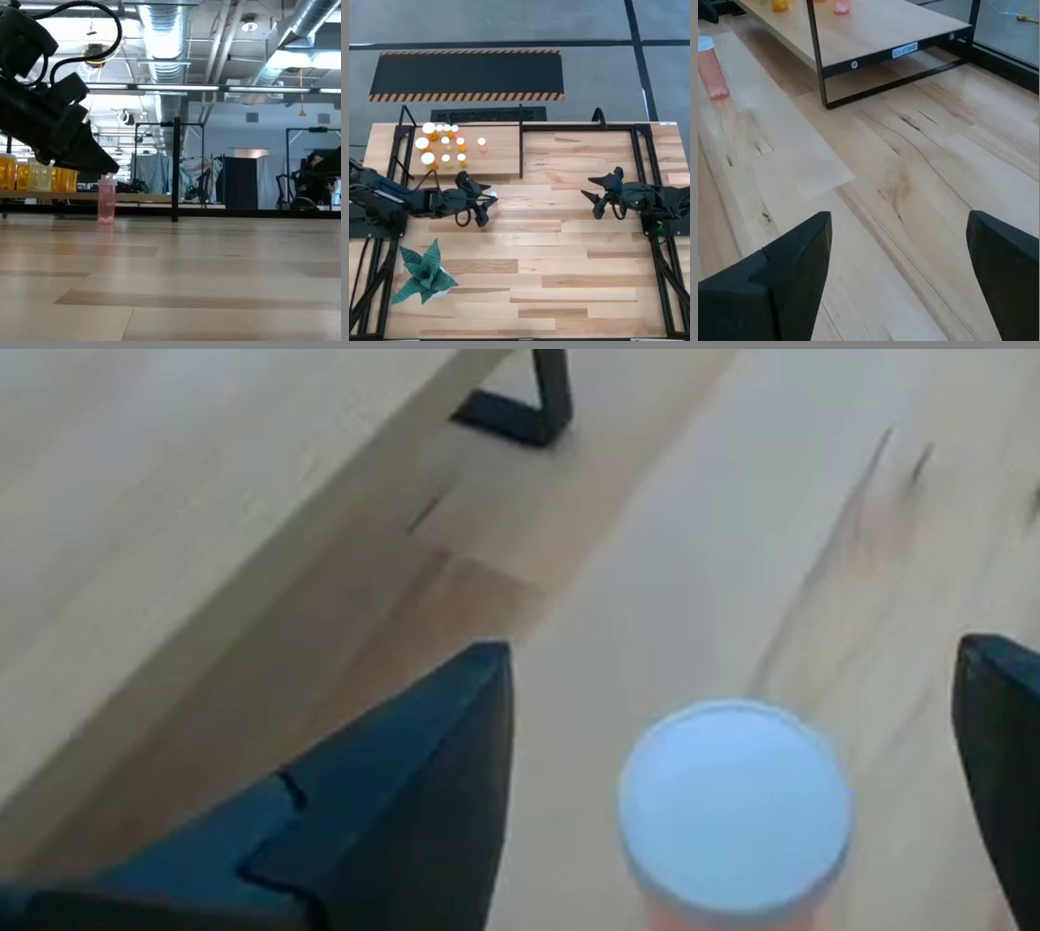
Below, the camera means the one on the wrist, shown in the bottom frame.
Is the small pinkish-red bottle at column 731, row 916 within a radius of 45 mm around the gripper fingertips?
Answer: yes
